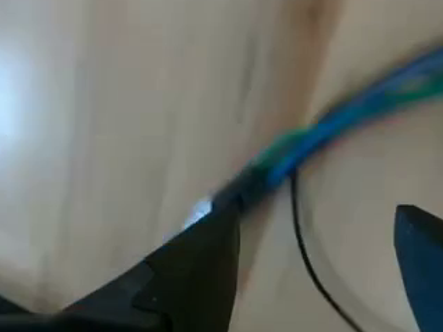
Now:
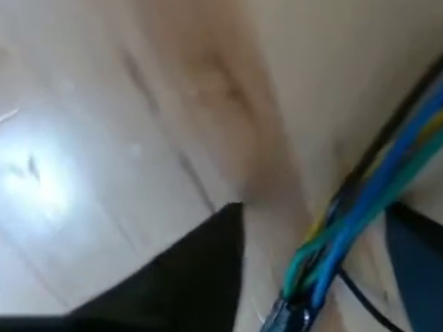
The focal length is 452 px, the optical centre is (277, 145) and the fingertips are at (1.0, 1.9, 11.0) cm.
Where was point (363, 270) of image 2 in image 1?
[309, 183]
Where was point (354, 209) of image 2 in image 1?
[334, 122]
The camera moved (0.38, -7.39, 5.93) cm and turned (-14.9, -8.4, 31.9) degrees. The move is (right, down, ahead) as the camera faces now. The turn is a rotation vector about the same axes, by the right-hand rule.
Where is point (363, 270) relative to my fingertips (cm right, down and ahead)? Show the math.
In image 1: (309, 183)
Lens distortion: small
With the camera's turn undone = (309, 183) rotated by (14.9, 8.4, -31.9) degrees = (358, 27)
Shift in y = 27 - 270 = -243 px
Pixels from centre = 27 - 145 = -118 px
Depth = (focal length * move down - pixels from centre * move ahead) / shift = (452 * (-7.39) - (-118) * 5.93) / (-243) = (-3340.28 - (-699.74)) / (-243) = -2640.54 / (-243) = 10.9 cm
Right of the camera = (x - centre x) * depth / focal length = (363 - 277) * 10.9 / 452 = 2.1 cm
Down from the camera = (y - centre y) * depth / focal length = (270 - 145) * 10.9 / 452 = 3.0 cm
Offset = (right, down, depth) - fingertips = (2.1, 3.0, 10.9) - (1.0, 1.9, 11.0) = (1.1, 1.1, -0.1) cm
Is that point where the fingertips would close? maybe
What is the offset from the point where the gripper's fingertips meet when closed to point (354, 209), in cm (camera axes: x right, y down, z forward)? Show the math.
In image 1: (334, 122)
Lens distortion: small
With the camera's turn undone = (334, 122) rotated by (14.9, 8.4, -31.9) degrees = (348, -45)
Shift in y = -45 - 209 = -254 px
Pixels from centre = -45 - 145 = -190 px
Depth = (focal length * move down - pixels from centre * move ahead) / shift = (452 * (-7.39) - (-190) * 5.93) / (-254) = (-3340.28 - (-1126.7)) / (-254) = -2213.58 / (-254) = 8.7 cm
Right of the camera = (x - centre x) * depth / focal length = (354 - 277) * 8.7 / 452 = 1.5 cm
Down from the camera = (y - centre y) * depth / focal length = (209 - 145) * 8.7 / 452 = 1.2 cm
Offset = (right, down, depth) - fingertips = (1.5, 1.2, 8.7) - (1.0, 1.9, 11.0) = (0.5, -0.7, -2.3) cm
Is that point where the fingertips would close? maybe
